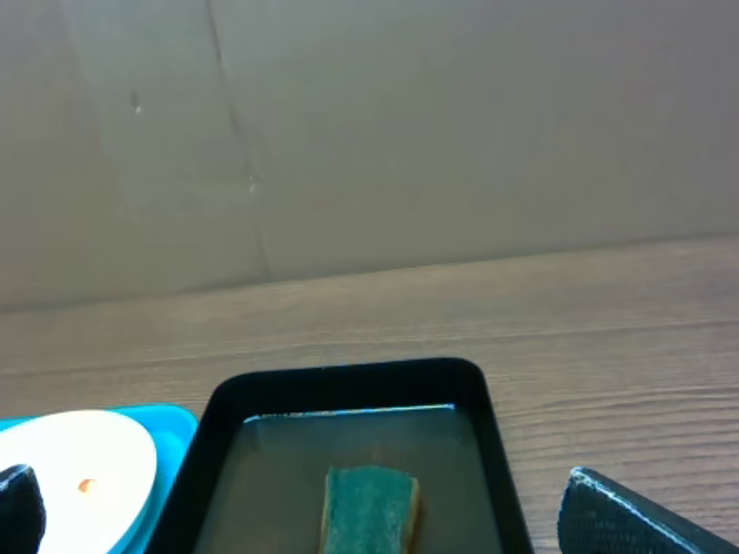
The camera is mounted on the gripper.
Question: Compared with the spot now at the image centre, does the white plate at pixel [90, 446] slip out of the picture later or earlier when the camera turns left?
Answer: later

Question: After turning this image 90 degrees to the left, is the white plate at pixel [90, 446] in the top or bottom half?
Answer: bottom

